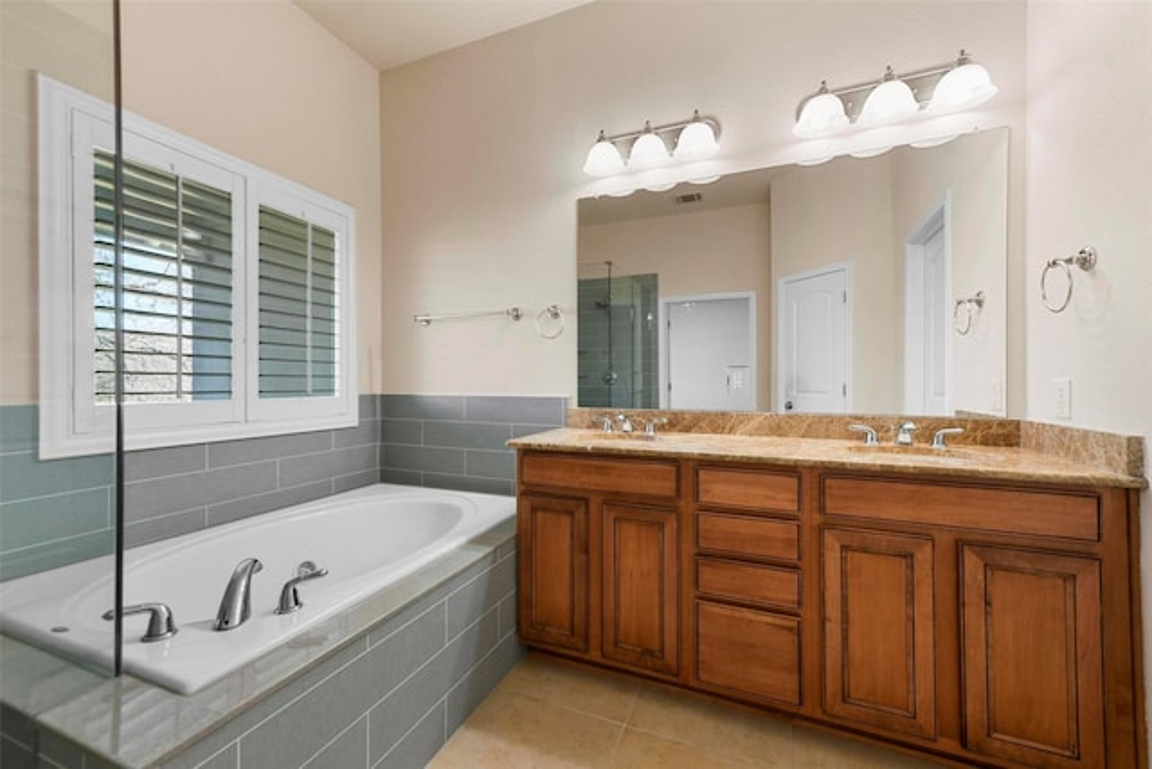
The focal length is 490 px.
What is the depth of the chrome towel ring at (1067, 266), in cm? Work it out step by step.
Opposite edges: (1090, 246), (1046, 310)
Real size ≈ 22.9 cm
Size in the image = √((1090 - 1046)² + (310 - 246)²) = 78 px
Depth = focal length · real size / size in the image = 490 · 22.9 / 78 = 143.9 cm
